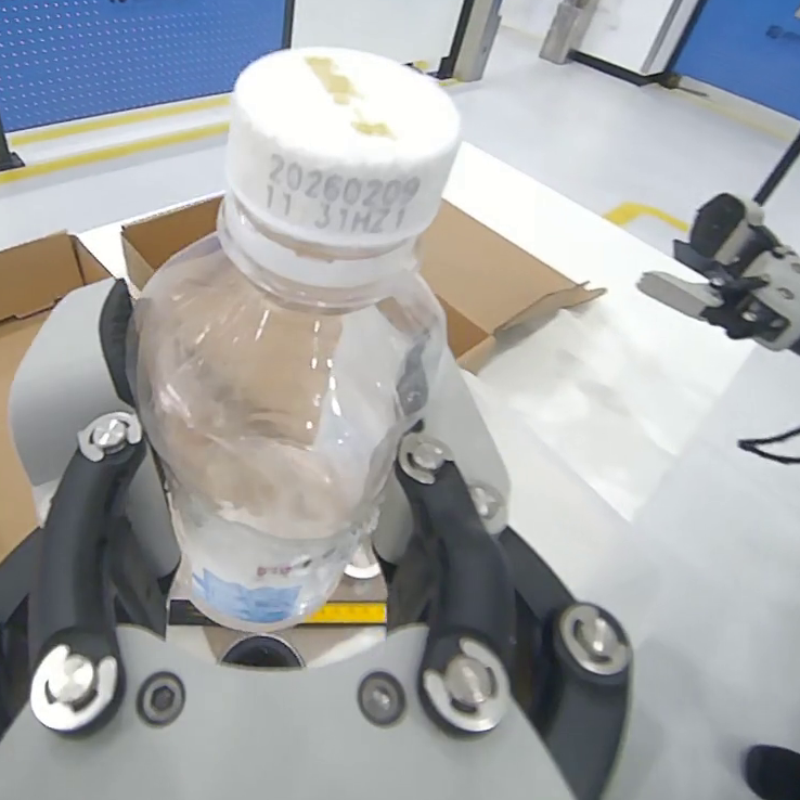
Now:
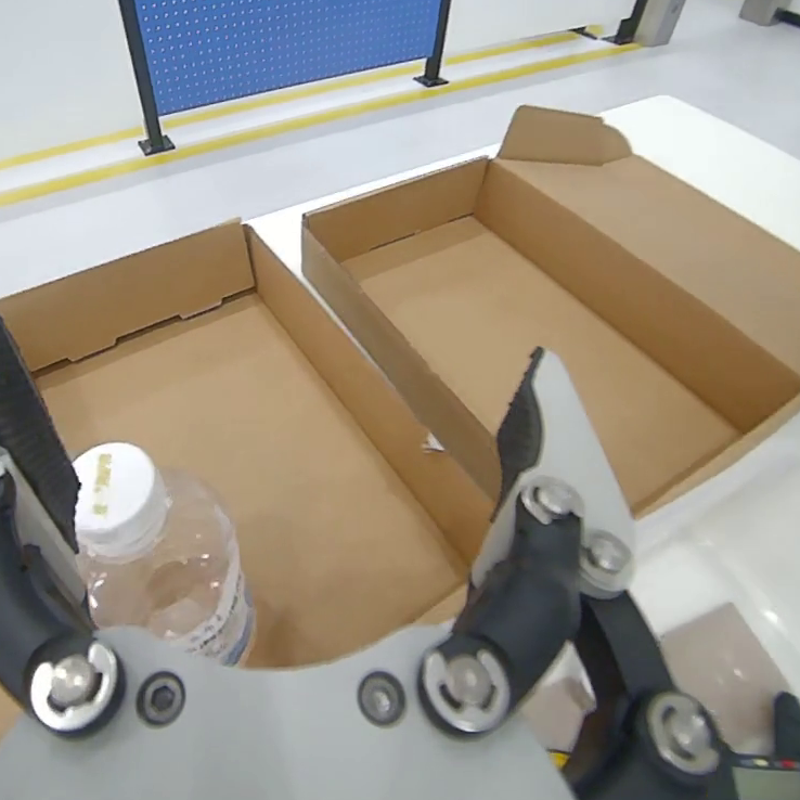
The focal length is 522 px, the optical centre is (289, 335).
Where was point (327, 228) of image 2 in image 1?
[143, 238]
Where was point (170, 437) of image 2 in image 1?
[5, 417]
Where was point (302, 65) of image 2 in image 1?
[154, 87]
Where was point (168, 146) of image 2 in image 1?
[17, 164]
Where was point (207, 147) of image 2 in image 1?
[59, 165]
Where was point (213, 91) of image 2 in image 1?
[62, 109]
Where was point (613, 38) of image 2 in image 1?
[435, 73]
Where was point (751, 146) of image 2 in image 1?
[498, 169]
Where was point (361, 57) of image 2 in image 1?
[211, 82]
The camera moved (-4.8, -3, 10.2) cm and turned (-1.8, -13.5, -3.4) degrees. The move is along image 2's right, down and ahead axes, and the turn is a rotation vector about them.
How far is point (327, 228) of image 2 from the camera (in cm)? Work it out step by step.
In image 1: (143, 238)
Lens distortion: small
Without the rotation = (143, 238) rotated by (1.8, 13.5, 3.4) degrees = (275, 220)
Shift in x = 275 - 327 = -52 px
Pixels from centre = 275 - 289 = -14 px
Depth = (focal length * move right - pixels from centre * move ahead) / shift = (522 * (-4.8) - (-14) * 10.2) / (-52) = (-2505.6 - (-142.8)) / (-52) = -2362.8 / (-52) = 45.4 cm
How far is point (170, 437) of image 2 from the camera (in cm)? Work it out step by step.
In image 1: (5, 417)
Lens distortion: small
Without the rotation = (5, 417) rotated by (1.8, 13.5, 3.4) degrees = (146, 382)
Shift in y = 382 - 437 = -55 px
Pixels from centre = 382 - 335 = 47 px
Depth = (focal length * move down - pixels from centre * move ahead) / shift = (522 * (-3) - 47 * 10.2) / (-55) = (-1566 - 479.4) / (-55) = -2045.4 / (-55) = 37.2 cm
